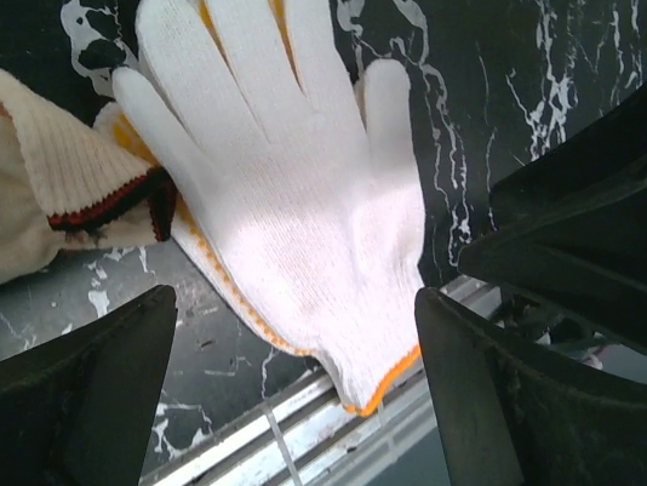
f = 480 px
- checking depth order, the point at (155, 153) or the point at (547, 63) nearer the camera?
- the point at (155, 153)
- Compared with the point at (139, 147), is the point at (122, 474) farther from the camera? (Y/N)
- N
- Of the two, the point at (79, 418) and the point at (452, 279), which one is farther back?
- the point at (452, 279)
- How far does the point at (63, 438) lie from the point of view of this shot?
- about 7.7 cm
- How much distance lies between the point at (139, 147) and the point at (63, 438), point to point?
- about 13.2 cm
